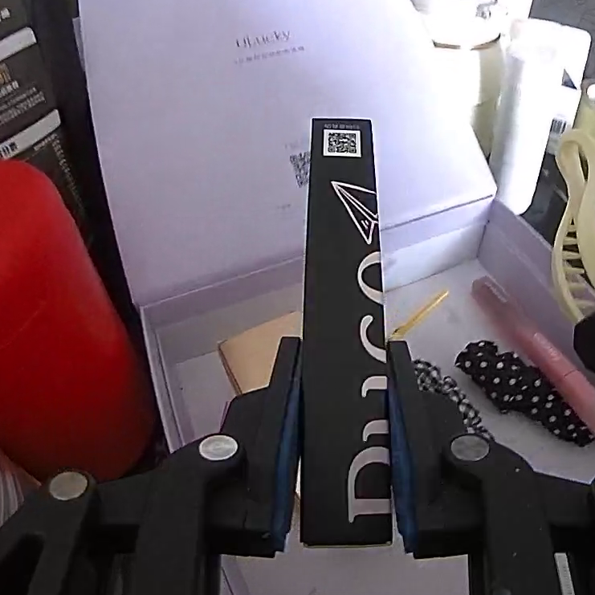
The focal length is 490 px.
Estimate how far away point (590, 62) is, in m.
0.61
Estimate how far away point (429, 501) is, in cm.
7.1
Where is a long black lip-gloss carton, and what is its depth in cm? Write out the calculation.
Location: (342, 357)
Endpoints: (303, 332), (384, 332)
Size in the image = 384 - 303 = 81 px
Actual size ~ 1.8 cm
Distance from the camera = focal length * actual size / size in the image = 490 * 1.8 / 81 = 10.9 cm
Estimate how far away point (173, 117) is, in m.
0.26
